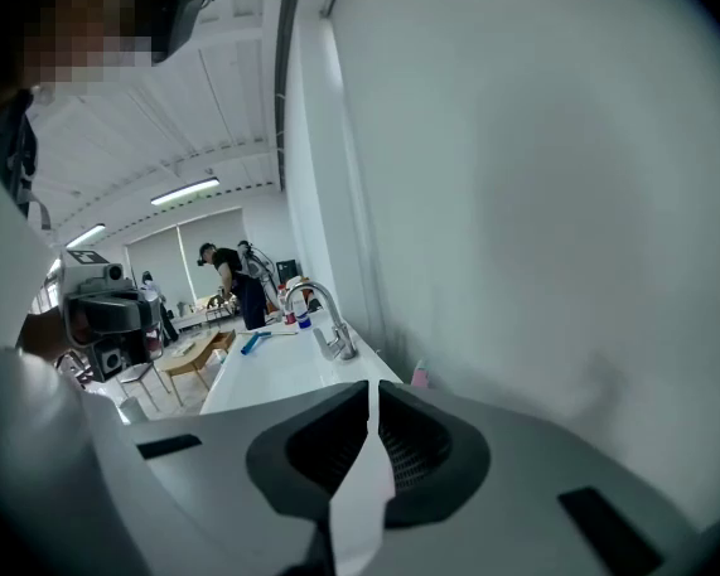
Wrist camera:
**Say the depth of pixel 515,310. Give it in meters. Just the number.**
0.280

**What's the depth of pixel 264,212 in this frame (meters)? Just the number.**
3.599

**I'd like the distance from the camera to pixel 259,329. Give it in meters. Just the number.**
0.905

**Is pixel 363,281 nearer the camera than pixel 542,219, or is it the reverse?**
pixel 542,219

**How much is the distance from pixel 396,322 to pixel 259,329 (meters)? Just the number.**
0.681

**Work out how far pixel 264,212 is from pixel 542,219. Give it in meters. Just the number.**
4.340

